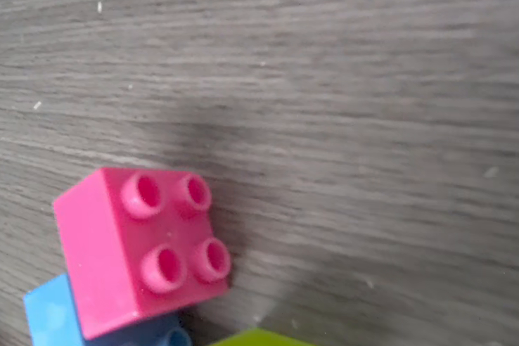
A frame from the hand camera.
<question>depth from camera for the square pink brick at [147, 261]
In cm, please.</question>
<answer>10.1</answer>
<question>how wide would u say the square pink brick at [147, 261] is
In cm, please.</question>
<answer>3.4</answer>
